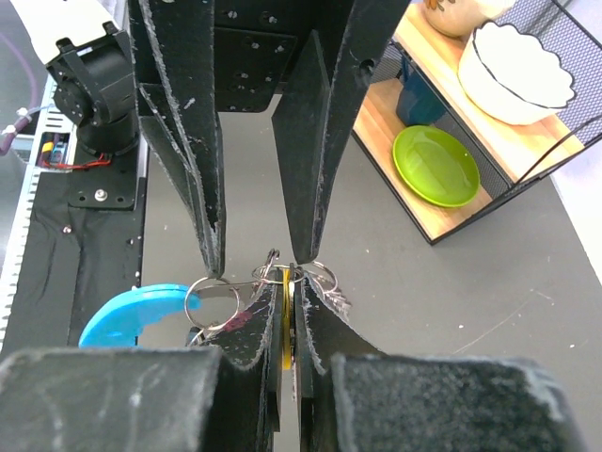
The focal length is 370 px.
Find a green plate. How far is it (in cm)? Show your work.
Location: (434, 162)
Endpoints: (402, 132), (470, 200)
Size in pixels = sqrt((470 - 402)**2 + (200 - 132)**2) = 96 px
True size ~ 14.8 cm
Distance = focal length * true size / size in pixels = 370 * 14.8 / 96 = 57.0 cm
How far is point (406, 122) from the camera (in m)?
0.607
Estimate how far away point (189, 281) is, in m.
0.419
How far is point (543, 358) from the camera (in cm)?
50.8
